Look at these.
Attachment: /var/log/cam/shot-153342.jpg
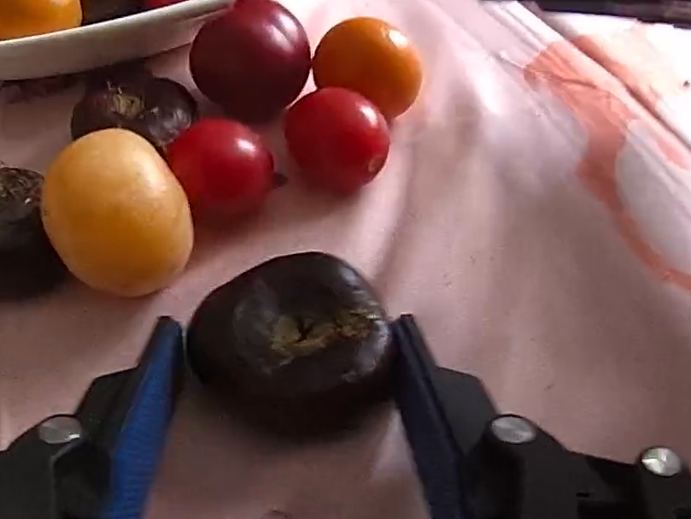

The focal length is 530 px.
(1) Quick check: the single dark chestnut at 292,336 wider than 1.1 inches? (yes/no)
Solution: Yes.
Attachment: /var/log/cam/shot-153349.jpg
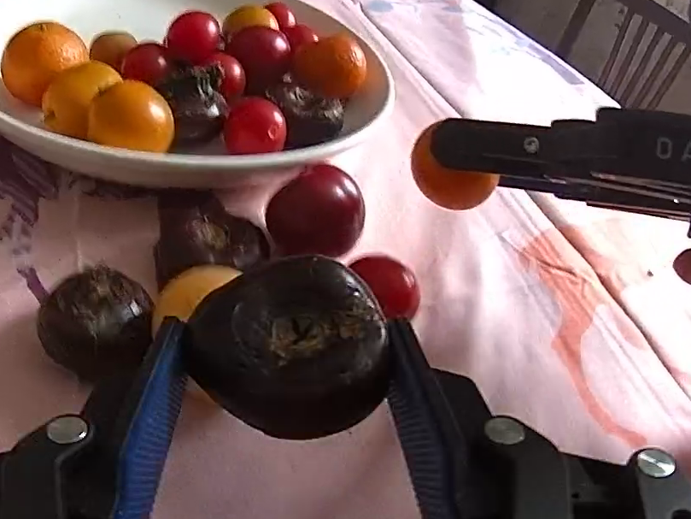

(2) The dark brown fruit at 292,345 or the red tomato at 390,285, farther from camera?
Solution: The red tomato.
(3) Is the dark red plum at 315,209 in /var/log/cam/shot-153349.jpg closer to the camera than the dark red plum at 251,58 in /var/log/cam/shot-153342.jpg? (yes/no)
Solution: No.
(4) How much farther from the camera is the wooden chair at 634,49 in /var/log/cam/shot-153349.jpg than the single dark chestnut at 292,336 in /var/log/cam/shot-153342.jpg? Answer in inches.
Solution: 28.0 inches.
